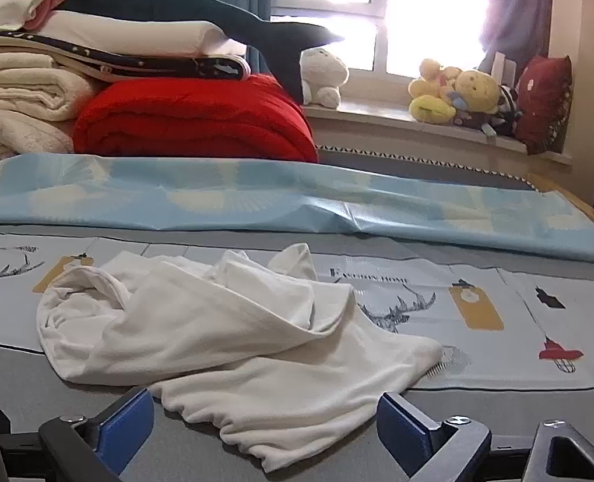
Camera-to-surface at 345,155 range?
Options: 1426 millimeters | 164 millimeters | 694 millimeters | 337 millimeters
1426 millimeters
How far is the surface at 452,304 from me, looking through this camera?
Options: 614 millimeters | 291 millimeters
614 millimeters
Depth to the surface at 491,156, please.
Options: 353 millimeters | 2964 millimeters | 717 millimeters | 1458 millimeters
1458 millimeters
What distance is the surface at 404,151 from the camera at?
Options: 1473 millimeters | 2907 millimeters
1473 millimeters
